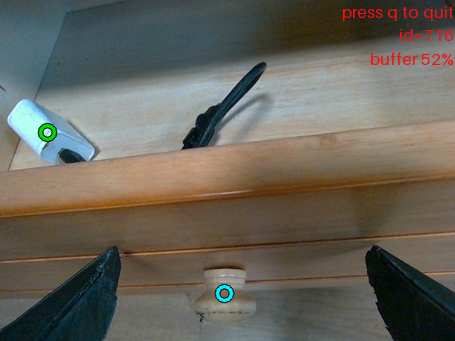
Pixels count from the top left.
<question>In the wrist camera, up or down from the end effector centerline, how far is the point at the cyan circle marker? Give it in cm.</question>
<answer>down by 2.3</answer>
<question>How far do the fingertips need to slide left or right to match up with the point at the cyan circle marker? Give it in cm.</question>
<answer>left by 0.4</answer>
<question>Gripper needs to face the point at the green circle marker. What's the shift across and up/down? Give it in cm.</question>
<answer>left by 11.8 and up by 0.1</answer>
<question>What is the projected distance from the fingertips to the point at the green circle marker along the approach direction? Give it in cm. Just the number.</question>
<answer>11.2</answer>
